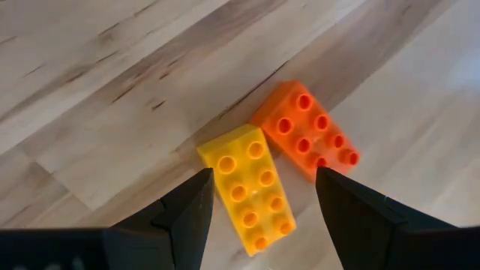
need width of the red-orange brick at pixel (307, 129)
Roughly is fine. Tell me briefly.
The red-orange brick at pixel (307, 129) is roughly 32 mm across.
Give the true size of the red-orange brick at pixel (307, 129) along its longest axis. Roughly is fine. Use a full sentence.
The longest visible dimension of the red-orange brick at pixel (307, 129) is 66 mm.
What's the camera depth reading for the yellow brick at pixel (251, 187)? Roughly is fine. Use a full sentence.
The yellow brick at pixel (251, 187) has a depth from the camera of 126 mm.
